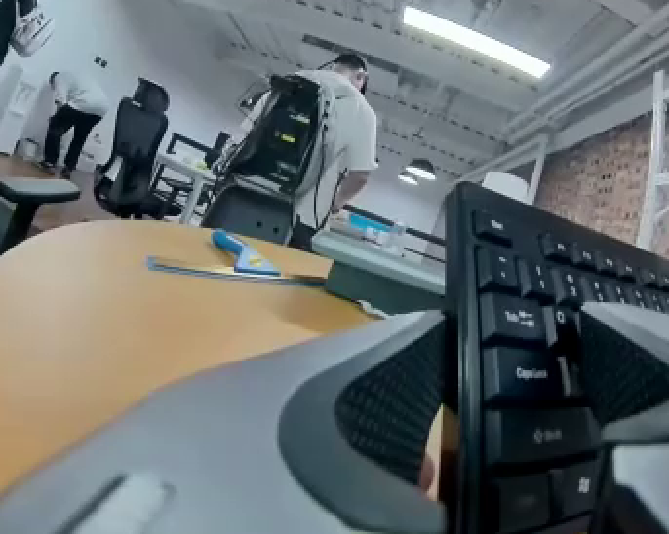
<question>Could you figure out which of the spot at pixel (155, 94) and the spot at pixel (190, 172) is farther away?</question>
<answer>The spot at pixel (190, 172)</answer>
<question>camera to the spot at pixel (279, 129) distance pls
I need it in centimeters.</question>
<answer>99.7 cm</answer>
<question>Of the two, the spot at pixel (357, 174) and the spot at pixel (211, 137), which one is farther back?</question>
<answer>The spot at pixel (211, 137)</answer>
<question>Estimate how far from the lens the spot at pixel (248, 145) is. I need it in centimeters.</question>
<answer>99.4 cm</answer>
<question>What's the range from the camera to the spot at pixel (668, 221)? I need it in centimeters.</question>
<answer>95.3 cm</answer>
<question>How far is the spot at pixel (248, 145) away from the spot at pixel (155, 94)? I need it in centimeters.</question>
<answer>124.8 cm</answer>
